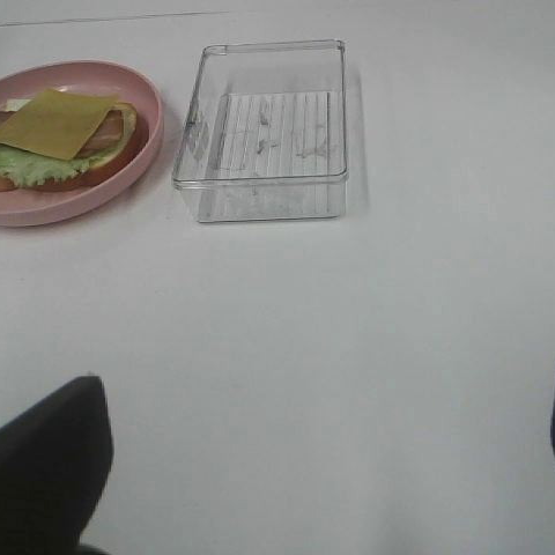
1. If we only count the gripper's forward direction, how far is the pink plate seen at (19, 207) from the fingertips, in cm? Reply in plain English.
Only counting the approach direction, the pink plate seen at (19, 207) is forward of the fingertip plane by 36.1 cm.
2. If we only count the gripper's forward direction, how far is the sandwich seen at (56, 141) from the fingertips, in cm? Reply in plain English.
Only counting the approach direction, the sandwich seen at (56, 141) is forward of the fingertip plane by 37.8 cm.
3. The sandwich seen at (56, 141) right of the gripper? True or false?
false
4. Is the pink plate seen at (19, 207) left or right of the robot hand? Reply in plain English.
The lateral correction needed for the pink plate seen at (19, 207) is to the left.
